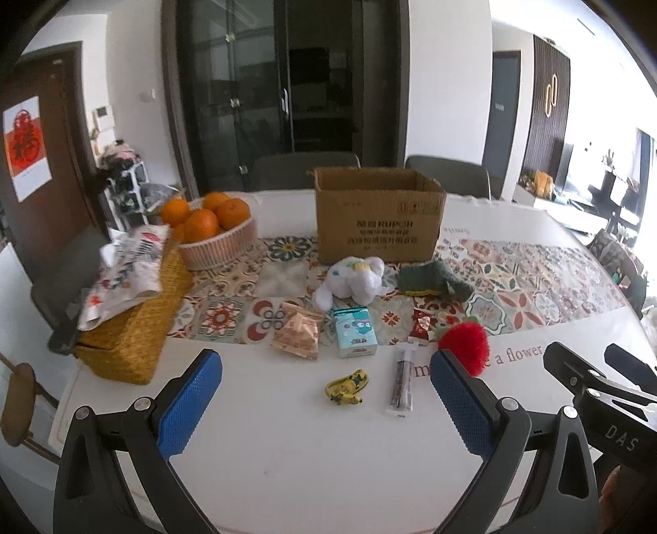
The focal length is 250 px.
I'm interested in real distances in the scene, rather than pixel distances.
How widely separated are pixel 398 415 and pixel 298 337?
0.548 ft

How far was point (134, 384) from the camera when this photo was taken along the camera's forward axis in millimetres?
284

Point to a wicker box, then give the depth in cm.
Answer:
[131, 329], 26.6 cm

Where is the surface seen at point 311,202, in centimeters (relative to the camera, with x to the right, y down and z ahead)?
(-4.1, -22.3, 71.4)

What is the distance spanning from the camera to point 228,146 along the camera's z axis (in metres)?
1.492

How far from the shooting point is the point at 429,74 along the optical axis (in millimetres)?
1049

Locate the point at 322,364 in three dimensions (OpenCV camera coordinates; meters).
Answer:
(-0.004, 0.115, 0.329)

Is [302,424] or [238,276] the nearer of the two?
[302,424]

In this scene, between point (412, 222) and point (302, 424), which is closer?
point (302, 424)

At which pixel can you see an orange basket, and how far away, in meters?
(213,234), 0.448 meters

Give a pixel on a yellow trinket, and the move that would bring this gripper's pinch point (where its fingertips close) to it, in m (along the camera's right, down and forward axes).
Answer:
[346, 386], offset (0.026, 0.093, 0.153)

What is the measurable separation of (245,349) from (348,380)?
15.9 centimetres

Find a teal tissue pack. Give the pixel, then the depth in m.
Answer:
(354, 332), 0.336 m

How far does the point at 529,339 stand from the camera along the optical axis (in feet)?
1.075

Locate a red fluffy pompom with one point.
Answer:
[468,345]

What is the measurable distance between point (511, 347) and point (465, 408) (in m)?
0.360

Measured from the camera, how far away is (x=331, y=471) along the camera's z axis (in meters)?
0.219

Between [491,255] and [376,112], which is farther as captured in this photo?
[376,112]

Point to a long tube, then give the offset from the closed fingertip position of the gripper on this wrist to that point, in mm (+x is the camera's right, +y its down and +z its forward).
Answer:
(402,383), offset (96, 95, 155)

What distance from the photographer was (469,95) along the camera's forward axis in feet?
3.597

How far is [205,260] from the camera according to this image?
470 mm

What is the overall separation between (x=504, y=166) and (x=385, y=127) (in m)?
2.115

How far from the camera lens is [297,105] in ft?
9.110
